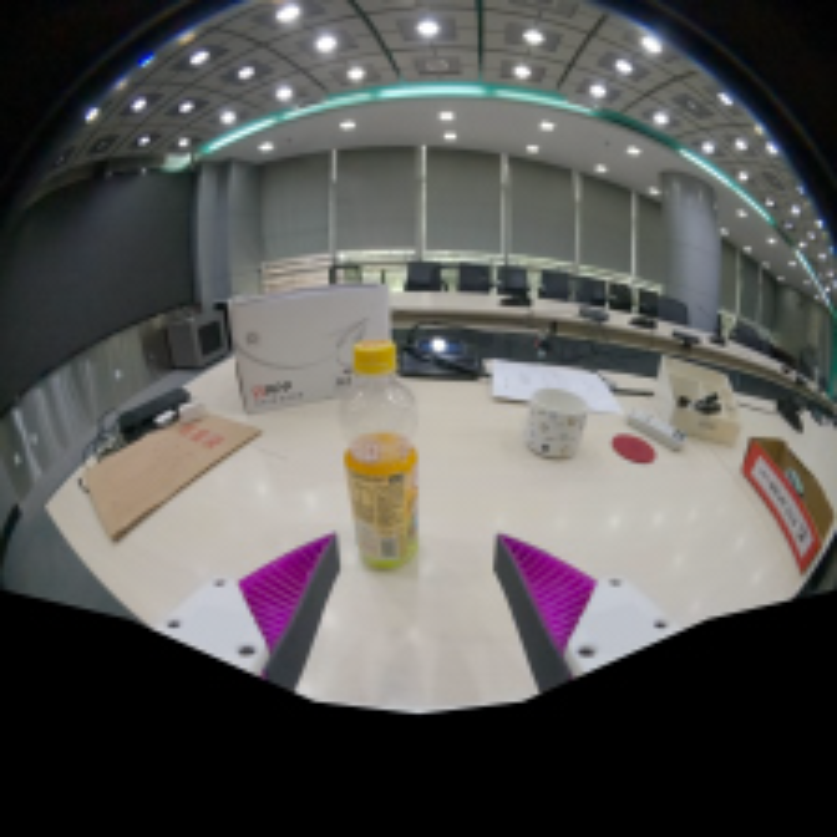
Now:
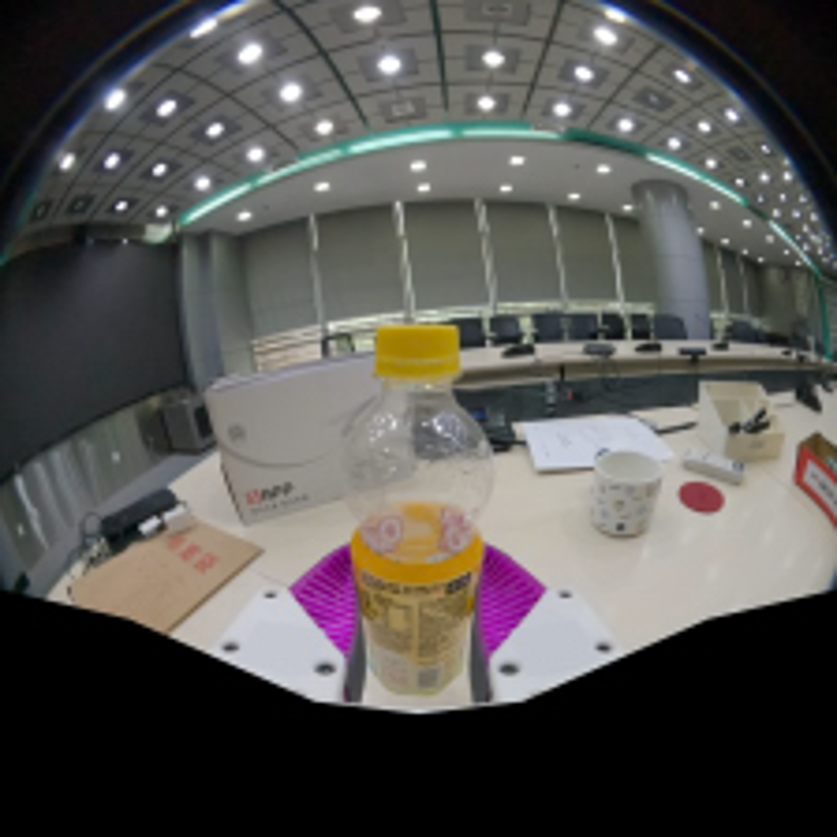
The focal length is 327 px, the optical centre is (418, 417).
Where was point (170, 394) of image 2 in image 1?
[175, 313]
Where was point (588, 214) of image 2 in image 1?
[613, 188]
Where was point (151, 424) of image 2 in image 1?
[154, 342]
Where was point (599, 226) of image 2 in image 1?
[623, 201]
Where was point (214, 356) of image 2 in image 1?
[223, 278]
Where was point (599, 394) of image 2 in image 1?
[587, 355]
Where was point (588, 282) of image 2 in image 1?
[603, 251]
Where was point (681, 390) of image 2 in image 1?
hidden
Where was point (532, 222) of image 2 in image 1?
[555, 184]
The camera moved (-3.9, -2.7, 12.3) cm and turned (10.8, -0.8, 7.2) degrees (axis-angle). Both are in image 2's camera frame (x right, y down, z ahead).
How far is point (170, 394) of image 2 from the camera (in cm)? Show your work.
Same point in image 1: (175, 313)
Lens distortion: too large to triangulate
Estimated depth ≈ 332.4 cm
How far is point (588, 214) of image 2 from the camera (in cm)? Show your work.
Same point in image 1: (613, 188)
Lens distortion: too large to triangulate
Estimated depth ≈ 465.5 cm
